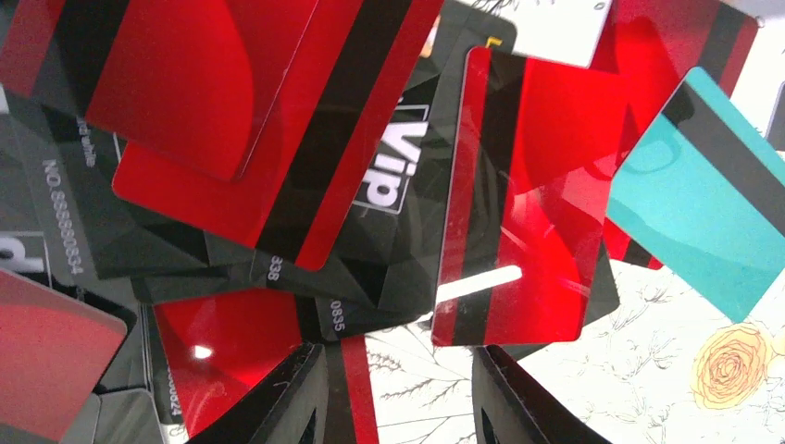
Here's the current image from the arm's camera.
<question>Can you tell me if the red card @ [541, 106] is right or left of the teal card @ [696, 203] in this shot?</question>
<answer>left</answer>
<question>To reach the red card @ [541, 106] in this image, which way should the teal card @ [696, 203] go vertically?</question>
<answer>up</answer>
